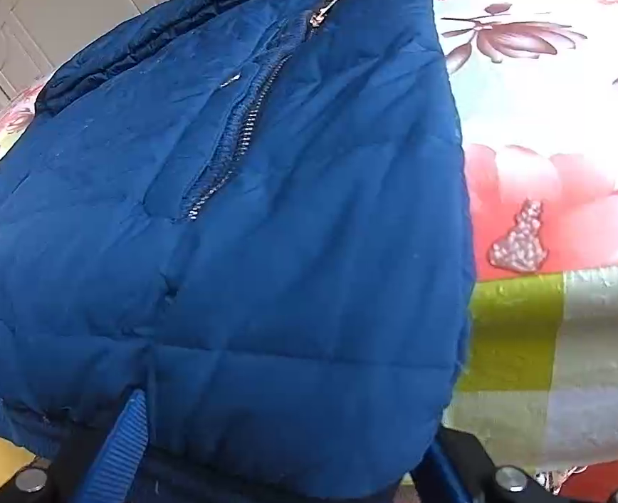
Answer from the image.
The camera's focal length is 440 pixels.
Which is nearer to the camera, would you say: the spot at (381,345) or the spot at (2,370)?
spot at (381,345)
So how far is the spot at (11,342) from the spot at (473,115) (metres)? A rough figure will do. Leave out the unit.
0.19
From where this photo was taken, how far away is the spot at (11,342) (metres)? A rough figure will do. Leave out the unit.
0.14
